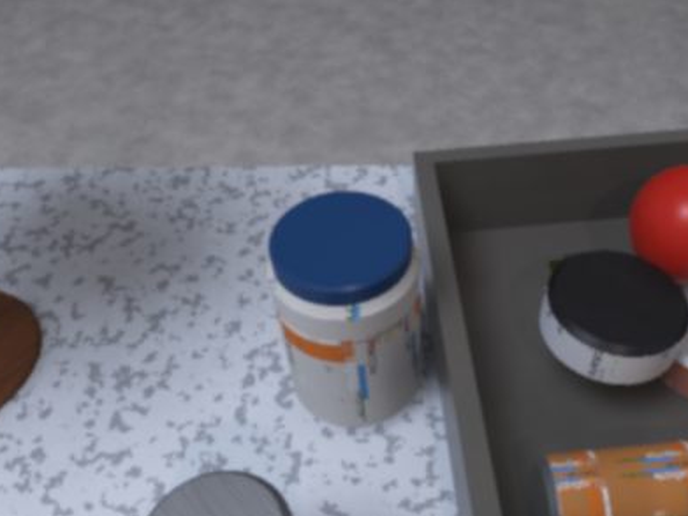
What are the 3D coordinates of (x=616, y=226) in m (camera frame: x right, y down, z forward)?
(0.215, -0.025, 0.584)

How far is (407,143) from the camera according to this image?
1.82 metres

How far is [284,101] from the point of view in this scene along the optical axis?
197.9 cm

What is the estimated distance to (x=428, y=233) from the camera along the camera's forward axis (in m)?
0.49

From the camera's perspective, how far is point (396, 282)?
0.41 meters

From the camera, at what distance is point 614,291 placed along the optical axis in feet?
1.46

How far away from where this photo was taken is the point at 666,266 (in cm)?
46.7

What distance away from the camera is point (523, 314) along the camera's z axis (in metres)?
0.53

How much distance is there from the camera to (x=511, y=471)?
1.475 ft

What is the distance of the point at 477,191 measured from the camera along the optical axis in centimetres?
56.5
